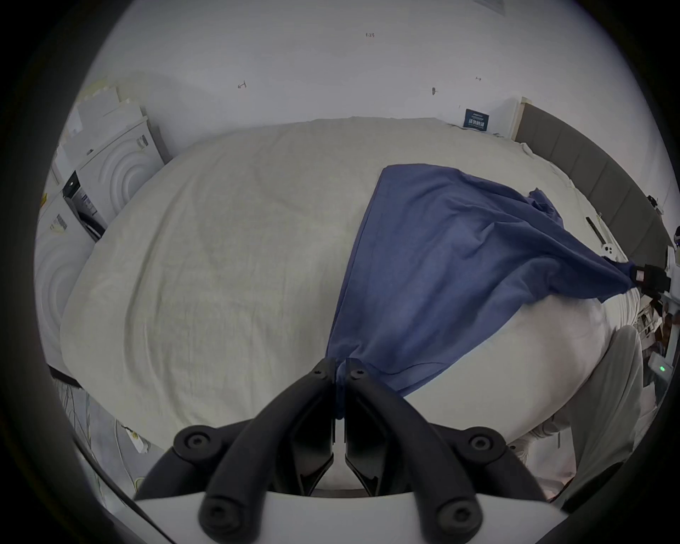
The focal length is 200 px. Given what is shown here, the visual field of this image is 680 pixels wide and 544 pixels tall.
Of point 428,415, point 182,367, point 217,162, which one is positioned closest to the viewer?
point 428,415

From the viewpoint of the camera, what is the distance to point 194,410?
0.152m

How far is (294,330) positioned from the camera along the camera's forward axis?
0.211 m

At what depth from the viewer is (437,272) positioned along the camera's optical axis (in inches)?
9.09

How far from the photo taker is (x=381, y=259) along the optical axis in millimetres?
253

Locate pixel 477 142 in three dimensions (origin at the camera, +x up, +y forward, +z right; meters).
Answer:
(0.546, 0.593, 0.570)

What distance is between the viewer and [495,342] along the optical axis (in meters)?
0.188

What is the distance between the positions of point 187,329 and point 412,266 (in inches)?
12.04

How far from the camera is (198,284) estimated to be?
0.814 feet

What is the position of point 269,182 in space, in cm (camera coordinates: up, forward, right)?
(19.4, 38.8, -15.3)

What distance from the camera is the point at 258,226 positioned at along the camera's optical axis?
0.309 m

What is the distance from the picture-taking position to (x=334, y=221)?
1.005 feet

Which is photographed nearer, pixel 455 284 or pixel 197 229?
pixel 455 284

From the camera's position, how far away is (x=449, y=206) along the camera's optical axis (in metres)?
0.302

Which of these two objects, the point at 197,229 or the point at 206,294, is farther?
the point at 197,229

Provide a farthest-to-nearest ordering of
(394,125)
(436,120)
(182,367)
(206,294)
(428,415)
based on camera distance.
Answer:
(436,120), (394,125), (206,294), (182,367), (428,415)

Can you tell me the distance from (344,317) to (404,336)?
0.221 ft

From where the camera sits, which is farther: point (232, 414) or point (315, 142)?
point (315, 142)

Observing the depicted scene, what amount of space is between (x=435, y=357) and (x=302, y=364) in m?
0.137

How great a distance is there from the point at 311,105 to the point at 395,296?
3.488 feet

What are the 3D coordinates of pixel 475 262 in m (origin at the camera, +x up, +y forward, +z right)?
(0.014, 0.238, 0.187)

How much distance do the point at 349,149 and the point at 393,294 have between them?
43.7cm

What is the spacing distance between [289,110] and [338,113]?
257 mm
